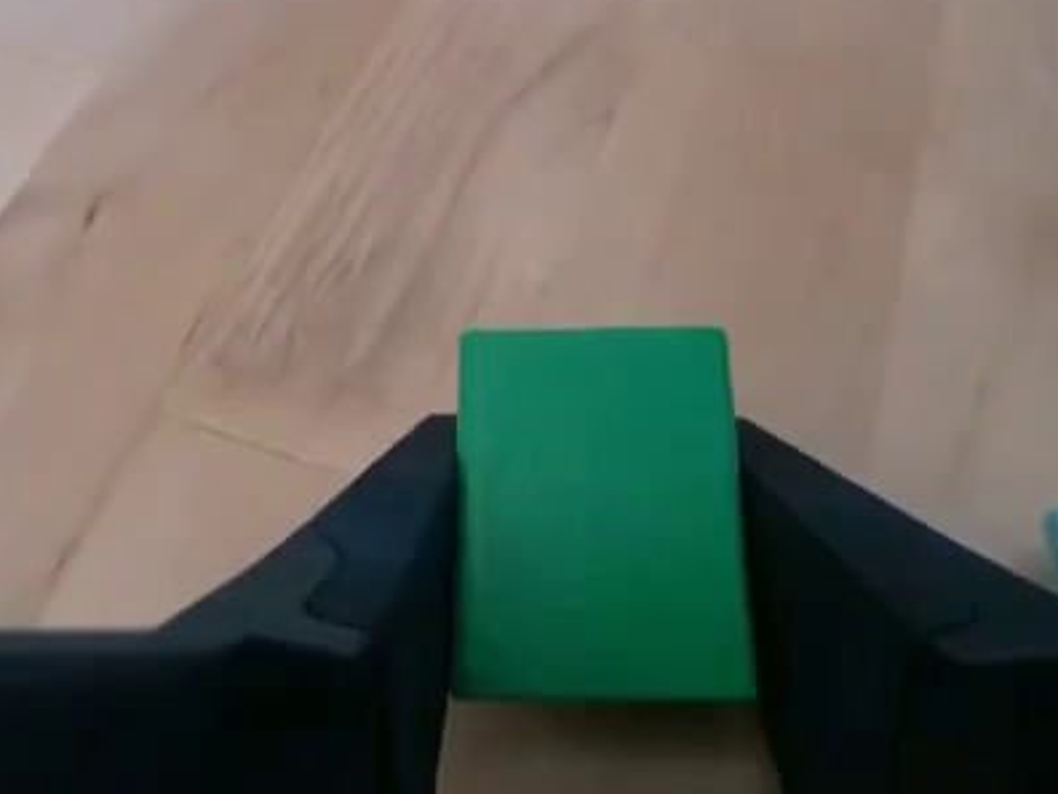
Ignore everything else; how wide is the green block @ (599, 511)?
2.7 cm, roughly.

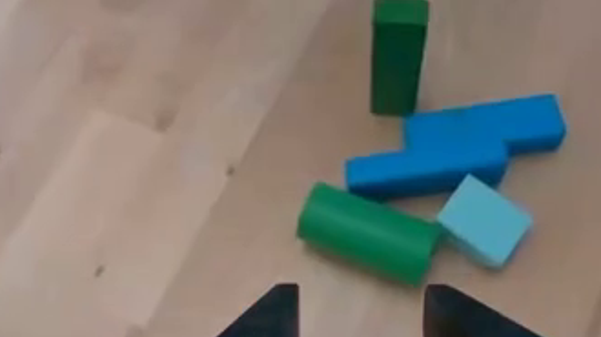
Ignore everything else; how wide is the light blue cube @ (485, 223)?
3.7 cm, roughly.

